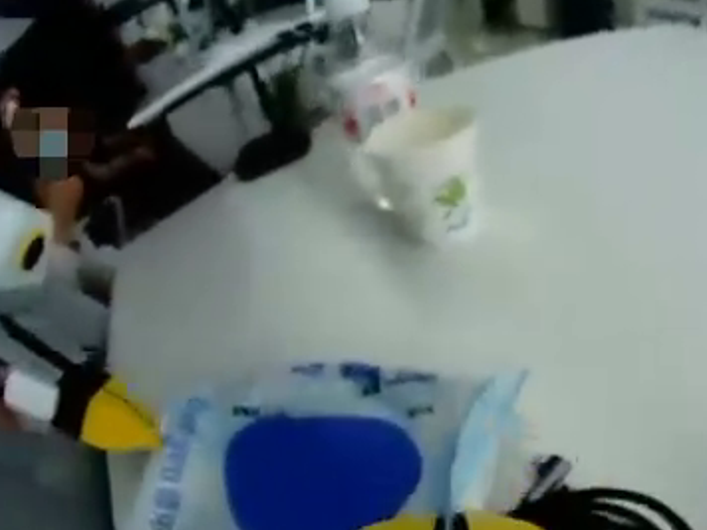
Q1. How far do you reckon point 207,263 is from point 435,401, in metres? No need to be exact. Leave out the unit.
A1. 0.27

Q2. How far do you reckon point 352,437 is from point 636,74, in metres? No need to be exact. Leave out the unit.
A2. 0.56

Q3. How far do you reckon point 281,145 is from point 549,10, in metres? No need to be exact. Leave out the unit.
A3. 3.80

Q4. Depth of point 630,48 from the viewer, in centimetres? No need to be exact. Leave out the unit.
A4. 52

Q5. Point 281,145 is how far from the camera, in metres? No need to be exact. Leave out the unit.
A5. 0.48

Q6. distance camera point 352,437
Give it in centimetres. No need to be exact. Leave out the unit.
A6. 19

